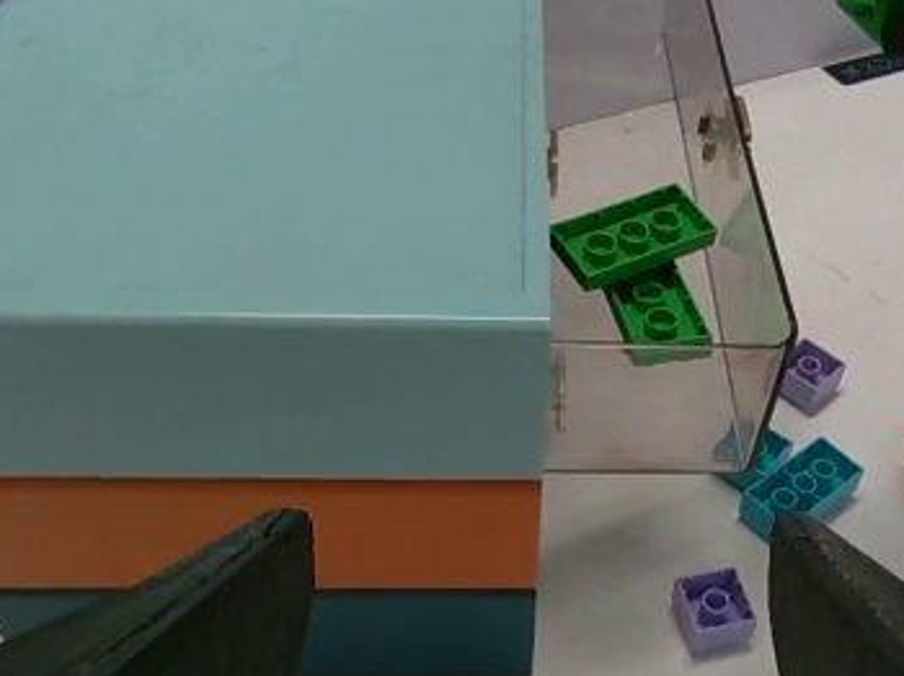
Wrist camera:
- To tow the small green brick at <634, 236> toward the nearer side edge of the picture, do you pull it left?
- no
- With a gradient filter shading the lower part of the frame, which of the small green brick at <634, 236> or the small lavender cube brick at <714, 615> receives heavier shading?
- the small lavender cube brick
